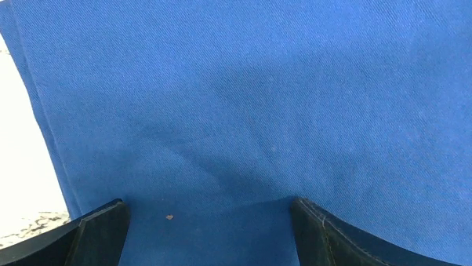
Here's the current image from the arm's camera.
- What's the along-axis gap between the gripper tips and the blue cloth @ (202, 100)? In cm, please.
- 3.7 cm
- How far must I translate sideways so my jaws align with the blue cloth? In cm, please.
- 0.3 cm to the left
